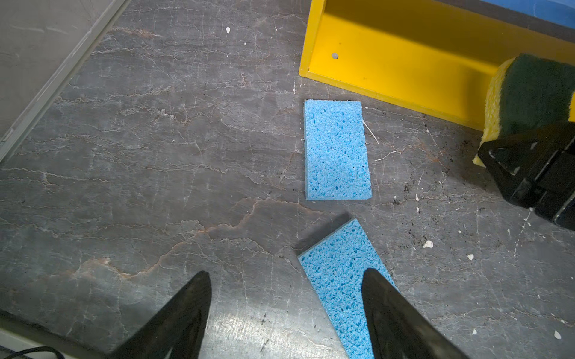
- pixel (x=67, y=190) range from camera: 22.1 cm.
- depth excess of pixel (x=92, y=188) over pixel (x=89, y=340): 3.6 cm.
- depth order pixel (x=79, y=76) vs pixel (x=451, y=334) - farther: Pixel (x=79, y=76).
